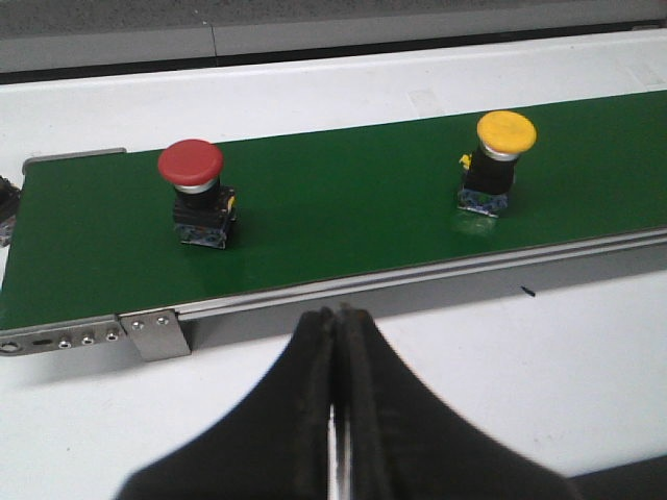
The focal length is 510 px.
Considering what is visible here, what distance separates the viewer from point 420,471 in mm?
61

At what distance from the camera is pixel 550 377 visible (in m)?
0.385

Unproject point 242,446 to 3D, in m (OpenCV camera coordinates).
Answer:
(-0.012, 0.028, 0.066)

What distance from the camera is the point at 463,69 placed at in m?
0.613

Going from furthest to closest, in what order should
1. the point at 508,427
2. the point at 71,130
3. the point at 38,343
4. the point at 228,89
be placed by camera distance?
1. the point at 228,89
2. the point at 71,130
3. the point at 508,427
4. the point at 38,343

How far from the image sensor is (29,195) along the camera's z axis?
15.08 inches

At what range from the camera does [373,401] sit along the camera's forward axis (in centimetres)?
7.8

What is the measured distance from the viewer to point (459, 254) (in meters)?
0.363

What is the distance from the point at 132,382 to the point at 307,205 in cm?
18.0

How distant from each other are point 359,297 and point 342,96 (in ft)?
0.845

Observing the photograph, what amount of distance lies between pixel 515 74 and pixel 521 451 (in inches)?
16.98

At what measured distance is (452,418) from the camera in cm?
7.5

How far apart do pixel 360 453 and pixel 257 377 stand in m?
0.320

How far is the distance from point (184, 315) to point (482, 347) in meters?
0.224

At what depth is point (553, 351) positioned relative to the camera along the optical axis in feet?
1.305

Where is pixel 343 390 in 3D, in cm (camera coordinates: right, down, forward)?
(0.2, 3.2, 10.2)

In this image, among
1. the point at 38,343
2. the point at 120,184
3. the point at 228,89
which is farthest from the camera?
the point at 228,89

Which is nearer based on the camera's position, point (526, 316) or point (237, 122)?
point (526, 316)

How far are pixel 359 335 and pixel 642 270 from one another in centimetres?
43.4

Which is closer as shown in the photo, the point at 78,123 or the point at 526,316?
the point at 526,316

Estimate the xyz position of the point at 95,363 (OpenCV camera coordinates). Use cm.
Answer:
(-17.5, 10.0, 37.8)

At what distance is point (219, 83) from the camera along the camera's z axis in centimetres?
57.9

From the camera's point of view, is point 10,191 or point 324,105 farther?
point 324,105
